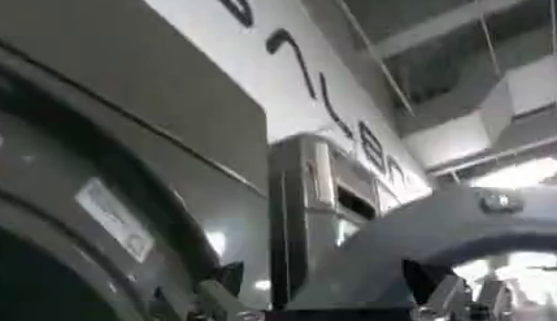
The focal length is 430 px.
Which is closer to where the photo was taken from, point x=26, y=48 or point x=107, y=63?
Point x=26, y=48
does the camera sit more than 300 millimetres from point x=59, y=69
Yes
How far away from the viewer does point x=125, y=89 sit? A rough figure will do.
About 417 millimetres
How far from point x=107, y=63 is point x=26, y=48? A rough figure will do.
About 77 millimetres
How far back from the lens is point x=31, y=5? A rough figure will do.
About 363 millimetres
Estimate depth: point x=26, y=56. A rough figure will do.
About 342 millimetres
